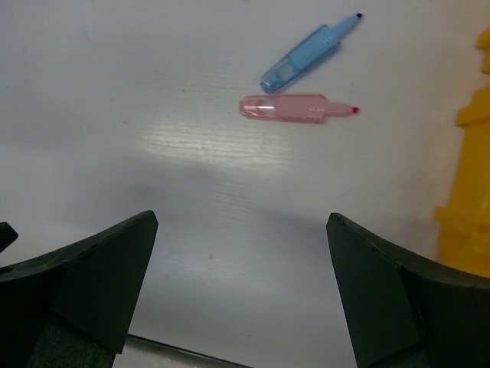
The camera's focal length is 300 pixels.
Please say distance from gripper finger tip until the pink marker at [279, 107]. [centimeters]
=> 17.3cm
Tell me which way, left or right, the TCP should go for the light-blue translucent plastic highlighter pen at [322, 42].
=> right
